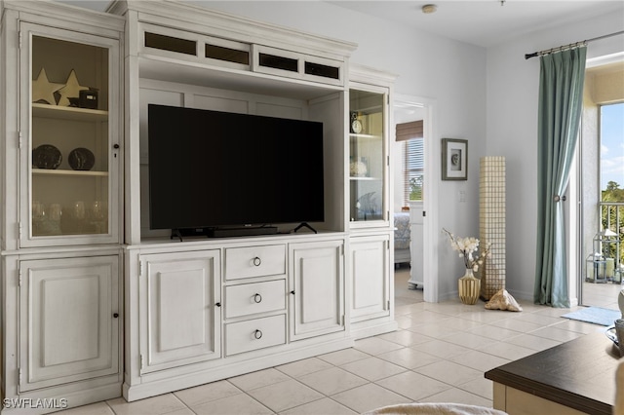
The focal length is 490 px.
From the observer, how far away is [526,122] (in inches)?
211

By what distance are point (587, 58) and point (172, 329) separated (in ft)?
15.0

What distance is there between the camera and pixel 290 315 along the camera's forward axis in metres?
3.40

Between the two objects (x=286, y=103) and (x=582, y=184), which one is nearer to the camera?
(x=286, y=103)

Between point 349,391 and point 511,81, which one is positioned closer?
point 349,391

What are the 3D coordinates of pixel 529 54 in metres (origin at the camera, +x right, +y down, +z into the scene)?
(2.33, -1.64, 5.23)

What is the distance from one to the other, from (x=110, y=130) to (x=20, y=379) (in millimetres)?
1426

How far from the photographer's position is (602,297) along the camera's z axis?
544 cm

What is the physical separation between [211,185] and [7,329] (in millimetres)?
1373

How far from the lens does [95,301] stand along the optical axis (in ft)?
9.11

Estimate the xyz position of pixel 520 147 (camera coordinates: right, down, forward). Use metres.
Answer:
(2.31, -0.67, 5.43)

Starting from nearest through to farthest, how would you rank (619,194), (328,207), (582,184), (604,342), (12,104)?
(604,342) < (12,104) < (328,207) < (582,184) < (619,194)

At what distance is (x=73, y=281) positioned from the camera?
8.89ft

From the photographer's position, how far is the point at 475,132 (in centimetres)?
565

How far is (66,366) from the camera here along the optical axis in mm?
2688

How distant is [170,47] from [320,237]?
1609 millimetres

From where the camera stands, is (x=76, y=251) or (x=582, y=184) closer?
(x=76, y=251)

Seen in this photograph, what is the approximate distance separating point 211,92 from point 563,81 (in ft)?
11.7

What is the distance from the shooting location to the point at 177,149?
3.06 m

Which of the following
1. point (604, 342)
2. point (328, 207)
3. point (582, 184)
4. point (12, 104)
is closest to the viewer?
point (604, 342)

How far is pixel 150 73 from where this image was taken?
3.13m

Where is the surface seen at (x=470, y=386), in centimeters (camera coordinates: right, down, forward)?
(93, 106, 288)

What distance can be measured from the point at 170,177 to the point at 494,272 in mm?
3673
